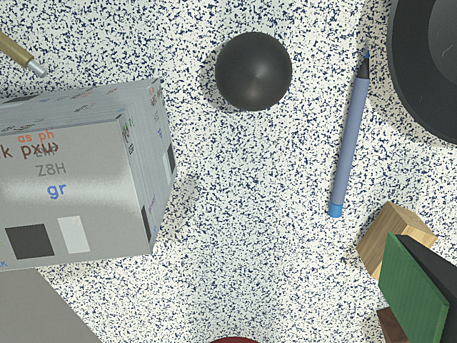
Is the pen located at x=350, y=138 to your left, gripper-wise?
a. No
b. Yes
a

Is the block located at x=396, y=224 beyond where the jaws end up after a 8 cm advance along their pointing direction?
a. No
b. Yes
b

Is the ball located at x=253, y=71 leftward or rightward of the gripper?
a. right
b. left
a

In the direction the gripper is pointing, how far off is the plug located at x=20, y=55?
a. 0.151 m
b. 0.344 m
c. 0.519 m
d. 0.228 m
a

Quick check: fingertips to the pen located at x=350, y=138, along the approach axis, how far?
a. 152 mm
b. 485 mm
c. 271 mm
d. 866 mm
a

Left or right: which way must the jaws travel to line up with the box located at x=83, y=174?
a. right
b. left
b

